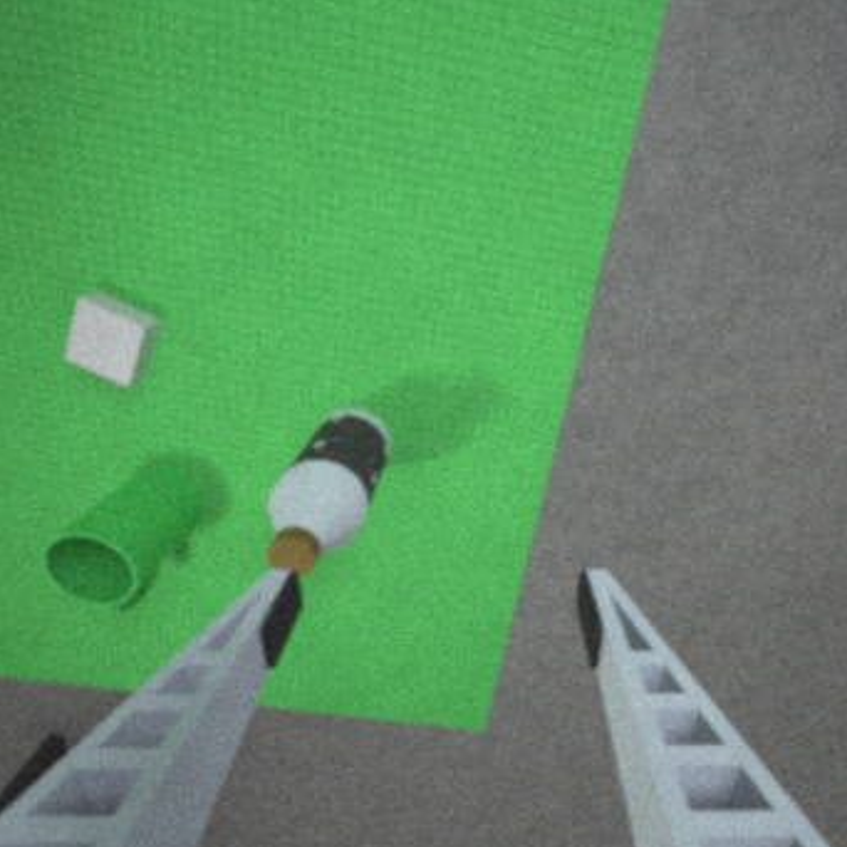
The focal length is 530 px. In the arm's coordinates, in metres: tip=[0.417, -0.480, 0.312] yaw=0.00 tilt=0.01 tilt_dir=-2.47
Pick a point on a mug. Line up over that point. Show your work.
Mug: pixel (132, 531)
Going straight down, the gripper lands at: (473, 312)
Gap right in the picture ≈ -0.271 m
Gap up in the picture ≈ -0.159 m
Picture right, in the arm's axes = (cos(yaw), sin(yaw)) = (cos(0.00), sin(0.00)) = (1.000, 0.000)
Picture up, in the arm's axes = (-sin(yaw), cos(yaw)) = (0.000, 1.000)
Move = gap right × picture right + gap up × picture up = -0.271 × (1.000, 0.000) + (-0.159) × (0.000, 1.000) = (-0.271, -0.159) m
Target = tip + move = (0.417, -0.480) + (-0.271, -0.159) = (0.146, -0.639) m
Distance to move = √((-0.271)² + (-0.159)²) = 0.314 m
Lined up before moving (within 0.02 m)? 0.314 ≥ 0.02, so no
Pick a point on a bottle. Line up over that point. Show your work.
Bottle: pixel (328, 489)
Going straight down, the gripper lands at: (473, 312)
Gap right in the picture ≈ -0.096 m
Gap up in the picture ≈ -0.095 m
Picture right, in the arm's axes = (cos(yaw), sin(yaw)) = (cos(0.00), sin(0.00)) = (1.000, 0.000)
Picture up, in the arm's axes = (-sin(yaw), cos(yaw)) = (0.000, 1.000)
Move = gap right × picture right + gap up × picture up = -0.096 × (1.000, 0.000) + (-0.095) × (0.000, 1.000) = (-0.096, -0.095) m
Target = tip + move = (0.417, -0.480) + (-0.096, -0.095) = (0.321, -0.575) m
Distance to move = √((-0.096)² + (-0.095)²) = 0.135 m
Lined up before moving (within 0.02 m)? 0.135 ≥ 0.02, so no
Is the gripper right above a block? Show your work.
Block: pixel (112, 338)
Going straight down, the gripper lands at: (473, 312)
Gap right in the picture ≈ -0.286 m
Gap up in the picture ≈ -0.018 m
Picture right, in the arm's axes = (cos(yaw), sin(yaw)) = (cos(0.00), sin(0.00)) = (1.000, 0.000)
Picture up, in the arm's axes = (-sin(yaw), cos(yaw)) = (0.000, 1.000)
Move = gap right × picture right + gap up × picture up = -0.286 × (1.000, 0.000) + (-0.018) × (0.000, 1.000) = (-0.286, -0.018) m
Target = tip + move = (0.417, -0.480) + (-0.286, -0.018) = (0.131, -0.498) m
Distance to move = √((-0.286)² + (-0.018)²) = 0.287 m
Lined up (within 0.02 m)? 0.287 ≥ 0.02, so no
